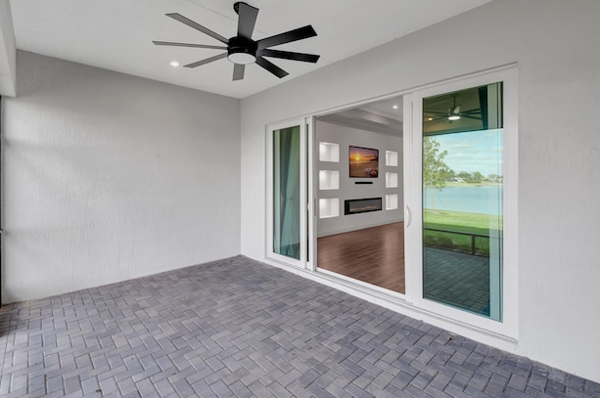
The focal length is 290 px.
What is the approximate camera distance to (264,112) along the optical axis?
508cm

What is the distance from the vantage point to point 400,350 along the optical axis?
2.55 metres

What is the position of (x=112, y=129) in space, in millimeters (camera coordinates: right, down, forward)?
(-2717, -1006, 4151)

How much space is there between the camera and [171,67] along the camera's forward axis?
4.04 meters

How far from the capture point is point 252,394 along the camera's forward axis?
202cm

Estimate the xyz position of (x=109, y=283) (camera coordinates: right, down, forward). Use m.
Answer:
(-2.76, 1.22, 4.17)

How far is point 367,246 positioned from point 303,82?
12.1ft

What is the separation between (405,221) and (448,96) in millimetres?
1357

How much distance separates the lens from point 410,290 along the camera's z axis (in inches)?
127

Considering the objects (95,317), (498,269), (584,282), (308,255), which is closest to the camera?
(584,282)

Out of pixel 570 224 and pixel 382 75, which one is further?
pixel 382 75

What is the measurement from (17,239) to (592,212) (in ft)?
19.0

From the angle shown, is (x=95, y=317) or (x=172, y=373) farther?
(x=95, y=317)

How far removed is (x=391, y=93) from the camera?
3284 mm

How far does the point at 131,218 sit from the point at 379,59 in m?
4.11

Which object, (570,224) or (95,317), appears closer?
(570,224)

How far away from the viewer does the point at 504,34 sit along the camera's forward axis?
8.12 feet

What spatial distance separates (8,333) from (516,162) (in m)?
4.96

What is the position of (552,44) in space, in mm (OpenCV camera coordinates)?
(1973, -1209, 2255)

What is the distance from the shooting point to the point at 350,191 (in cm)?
811

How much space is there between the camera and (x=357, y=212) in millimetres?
8347

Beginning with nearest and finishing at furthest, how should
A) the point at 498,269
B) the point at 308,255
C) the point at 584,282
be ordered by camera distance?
the point at 584,282 → the point at 498,269 → the point at 308,255

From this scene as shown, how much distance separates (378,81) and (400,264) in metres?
3.00
